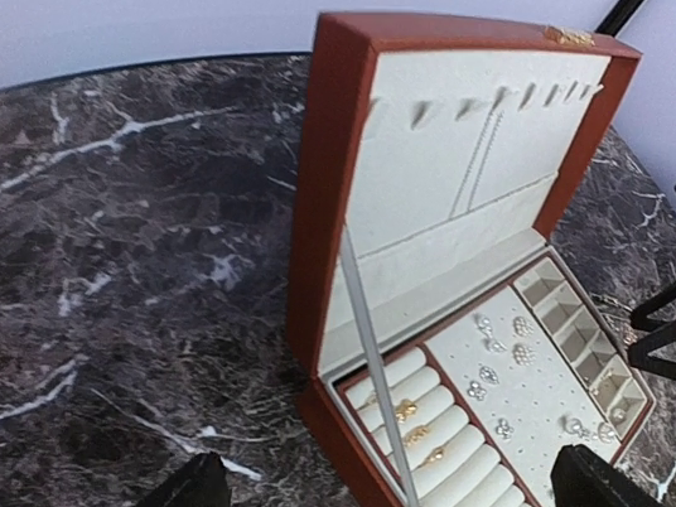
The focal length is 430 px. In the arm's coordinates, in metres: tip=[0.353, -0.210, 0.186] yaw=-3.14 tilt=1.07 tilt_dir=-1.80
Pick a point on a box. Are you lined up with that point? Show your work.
Box: pixel (453, 128)
Going straight down, the gripper lands at: (278, 495)
Offset right in the picture: about 0.033 m
Offset up in the picture: about 0.141 m
Picture right, in the arm's axes = (cos(yaw), sin(yaw)) = (cos(-3.14), sin(-3.14)) = (-1.000, -0.002)
Picture up, in the arm's axes = (-sin(yaw), cos(yaw)) = (0.002, -1.000)
Move = offset right * picture right + offset up * picture up = 0.033 * (-1.000, -0.002) + 0.141 * (0.002, -1.000) = (-0.033, -0.141) m
Target = tip + move = (0.353, -0.210) + (-0.033, -0.141) = (0.320, -0.351) m
Length of the move = sqrt((-0.033)^2 + (-0.141)^2) = 0.145 m
Lined up (within 0.02 m)? 0.145 >= 0.02, so no
